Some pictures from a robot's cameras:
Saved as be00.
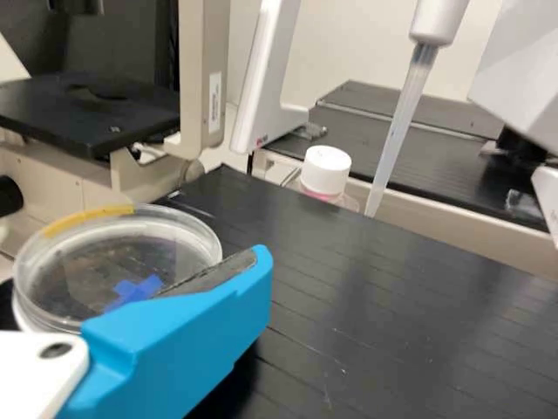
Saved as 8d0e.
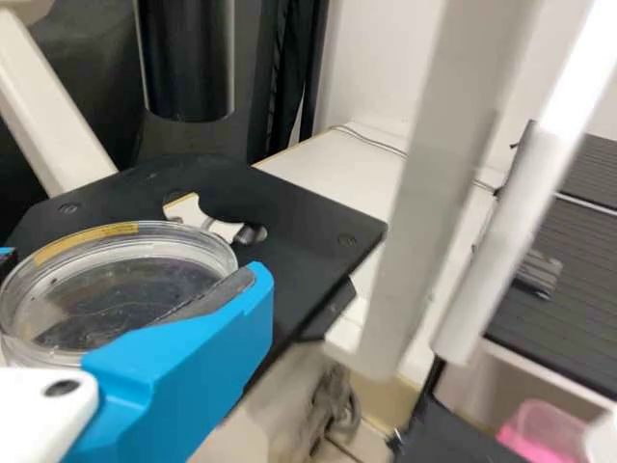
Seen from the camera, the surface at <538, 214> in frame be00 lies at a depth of 0.339 m.
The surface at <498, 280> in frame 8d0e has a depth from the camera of 0.223 m.
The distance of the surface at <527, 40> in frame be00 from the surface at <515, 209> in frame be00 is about 0.216 m.
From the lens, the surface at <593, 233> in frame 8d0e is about 0.394 m away.
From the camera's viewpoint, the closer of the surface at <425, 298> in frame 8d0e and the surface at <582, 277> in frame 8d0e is the surface at <425, 298> in frame 8d0e.
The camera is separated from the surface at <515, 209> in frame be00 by 0.342 m.
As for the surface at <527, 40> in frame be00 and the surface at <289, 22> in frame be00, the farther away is the surface at <527, 40> in frame be00.
